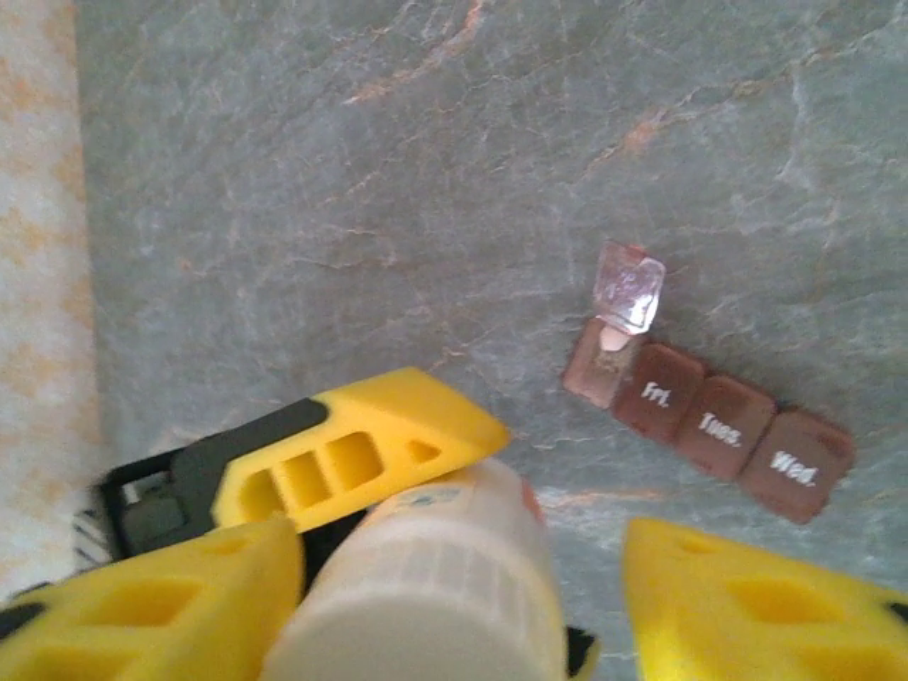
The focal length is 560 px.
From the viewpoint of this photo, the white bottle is 6.8 cm away.
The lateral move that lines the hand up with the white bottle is 0.3 cm left.
